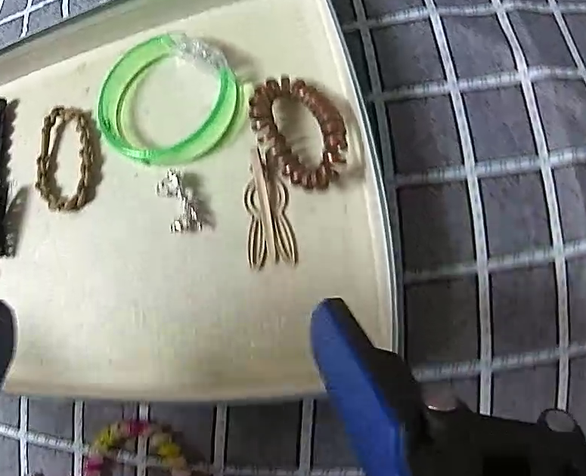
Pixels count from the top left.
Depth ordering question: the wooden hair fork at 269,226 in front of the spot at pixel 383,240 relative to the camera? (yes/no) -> No
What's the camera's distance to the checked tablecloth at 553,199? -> 19 centimetres
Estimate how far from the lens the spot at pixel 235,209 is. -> 22 centimetres
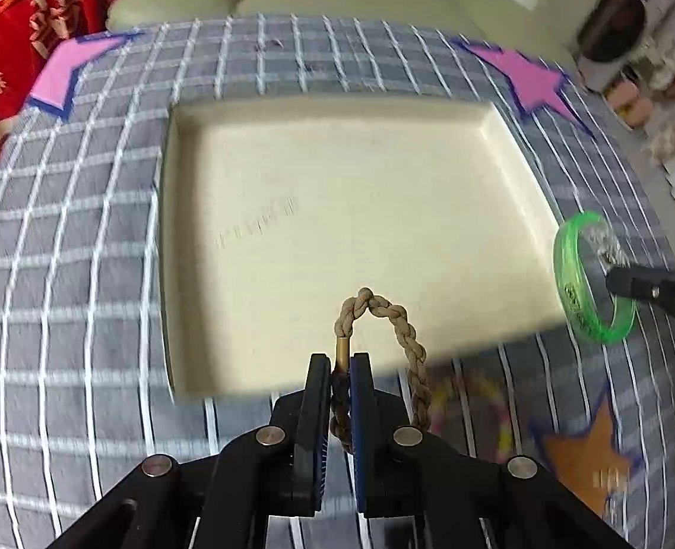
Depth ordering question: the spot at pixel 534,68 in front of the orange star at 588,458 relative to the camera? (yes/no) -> No
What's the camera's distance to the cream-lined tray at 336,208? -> 25 centimetres
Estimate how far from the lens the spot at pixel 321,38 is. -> 35 centimetres
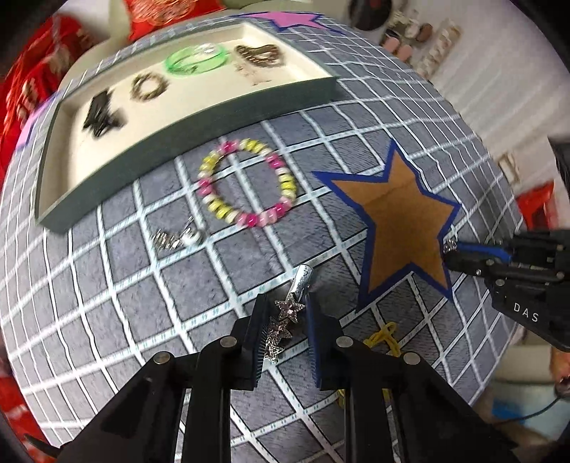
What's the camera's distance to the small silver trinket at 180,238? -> 13 centimetres
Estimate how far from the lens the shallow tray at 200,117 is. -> 13 centimetres
